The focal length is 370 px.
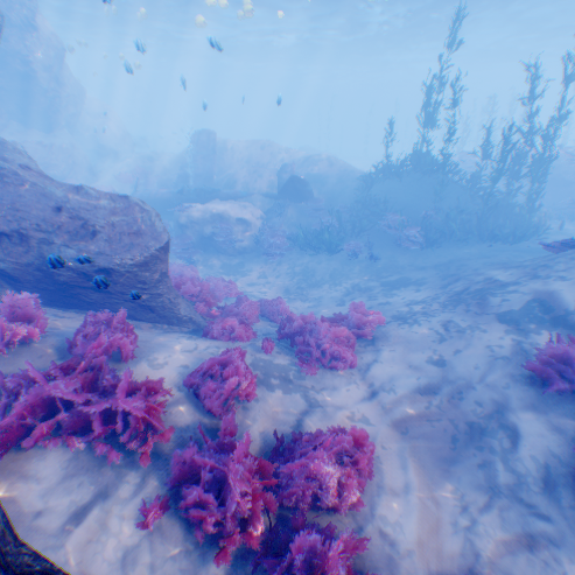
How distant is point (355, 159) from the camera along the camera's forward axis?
173 feet

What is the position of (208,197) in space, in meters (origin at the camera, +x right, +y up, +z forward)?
(-4.29, 4.81, 20.33)

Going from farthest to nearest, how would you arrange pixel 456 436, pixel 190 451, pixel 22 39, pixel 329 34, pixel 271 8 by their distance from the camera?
1. pixel 329 34
2. pixel 271 8
3. pixel 22 39
4. pixel 456 436
5. pixel 190 451

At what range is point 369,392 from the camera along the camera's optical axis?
23.3 feet

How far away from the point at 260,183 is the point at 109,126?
73.1ft

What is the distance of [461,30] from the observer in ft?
122

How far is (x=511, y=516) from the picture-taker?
4.77 m

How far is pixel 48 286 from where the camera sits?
800 centimetres

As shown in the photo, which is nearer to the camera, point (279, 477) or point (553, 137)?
point (279, 477)

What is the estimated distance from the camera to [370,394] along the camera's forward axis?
23.1ft

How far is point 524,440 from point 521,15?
129ft

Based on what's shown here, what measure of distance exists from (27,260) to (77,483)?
5.30m

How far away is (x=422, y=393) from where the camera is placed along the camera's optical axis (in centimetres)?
678

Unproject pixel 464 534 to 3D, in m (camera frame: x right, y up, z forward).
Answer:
(2.24, -3.14, 4.63)

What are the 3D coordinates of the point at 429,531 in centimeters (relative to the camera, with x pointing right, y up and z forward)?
(182, -313, 468)

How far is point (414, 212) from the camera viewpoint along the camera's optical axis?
17.4m

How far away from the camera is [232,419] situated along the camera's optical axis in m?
4.98

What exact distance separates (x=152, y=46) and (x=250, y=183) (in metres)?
38.6

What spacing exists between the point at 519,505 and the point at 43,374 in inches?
259

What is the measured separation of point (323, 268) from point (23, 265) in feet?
35.4

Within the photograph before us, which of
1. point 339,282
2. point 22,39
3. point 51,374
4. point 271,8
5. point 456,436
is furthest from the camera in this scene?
point 271,8

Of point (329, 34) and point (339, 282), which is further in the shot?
point (329, 34)

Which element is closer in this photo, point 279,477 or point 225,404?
point 279,477
